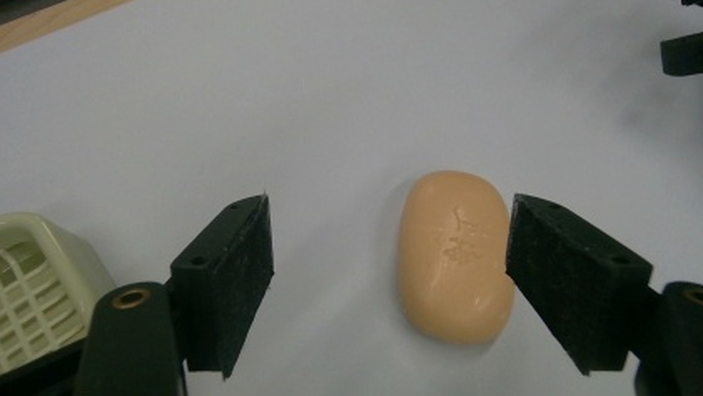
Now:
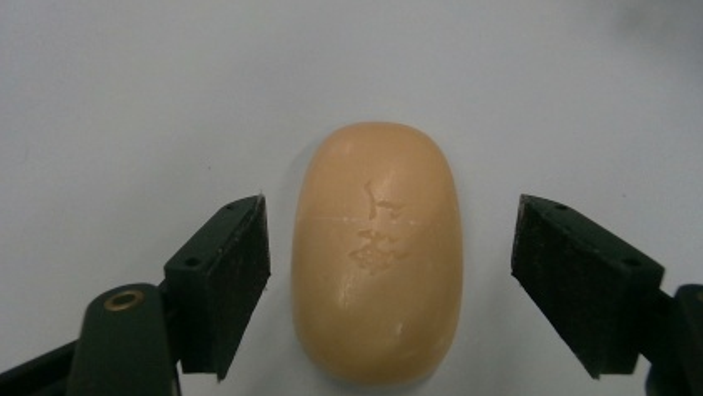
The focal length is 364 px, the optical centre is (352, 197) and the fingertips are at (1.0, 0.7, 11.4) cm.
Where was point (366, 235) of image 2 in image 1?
[454, 241]
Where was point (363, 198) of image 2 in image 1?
[452, 217]
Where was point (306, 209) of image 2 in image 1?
[410, 221]
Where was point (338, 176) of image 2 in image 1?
[433, 201]
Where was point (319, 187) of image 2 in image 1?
[420, 208]
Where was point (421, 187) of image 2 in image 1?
[489, 213]
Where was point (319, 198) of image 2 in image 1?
[421, 214]
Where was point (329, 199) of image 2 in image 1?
[428, 215]
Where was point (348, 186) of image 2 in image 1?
[441, 208]
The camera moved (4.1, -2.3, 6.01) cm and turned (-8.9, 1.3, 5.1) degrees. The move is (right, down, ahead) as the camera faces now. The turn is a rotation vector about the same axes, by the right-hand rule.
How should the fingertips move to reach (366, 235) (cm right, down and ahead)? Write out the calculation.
In image 1: (454, 241)
Lens distortion: small
Without the rotation = (454, 241) rotated by (8.9, -1.3, -5.1) degrees = (446, 175)
Disparity in x = 446 − 366 = 80 px
Pixels from centre = 446 − 352 = 94 px
Depth = (focal length × move right − pixels from centre × move ahead) ÷ disparity = (364 × 4.1 − 94 × 6.01) ÷ 80 = (1492.4 − 564.94) ÷ 80 = 927.46 ÷ 80 = 11.6 cm
Right of the camera = (x − centre x) × depth ÷ focal length = (366 − 352) × 11.6 ÷ 364 = 0.4 cm
Down from the camera = (y − centre y) × depth ÷ focal length = (235 − 197) × 11.6 ÷ 364 = 1.2 cm
From the fingertips = (right, down, depth) − fingertips = (0.4, 1.2, 11.6) − (1.0, 0.7, 11.4) = (-0.6, 0.5, 0.2) cm
Between the fingers? yes
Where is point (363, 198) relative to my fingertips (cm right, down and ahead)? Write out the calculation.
In image 1: (452, 217)
Lens distortion: small
Without the rotation = (452, 217) rotated by (8.9, -1.3, -5.1) degrees = (443, 152)
Disparity in x = 443 − 363 = 80 px
Pixels from centre = 443 − 352 = 91 px
Depth = (focal length × move right − pixels from centre × move ahead) ÷ disparity = (364 × 4.1 − 91 × 6.01) ÷ 80 = (1492.4 − 546.91) ÷ 80 = 945.49 ÷ 80 = 11.8 cm
Right of the camera = (x − centre x) × depth ÷ focal length = (363 − 352) × 11.8 ÷ 364 = 0.4 cm
Down from the camera = (y − centre y) × depth ÷ focal length = (198 − 197) × 11.8 ÷ 364 = 0.0 cm
From the fingertips = (right, down, depth) − fingertips = (0.4, 0.0, 11.8) − (1.0, 0.7, 11.4) = (-0.6, -0.7, 0.4) cm
Between the fingers? maybe
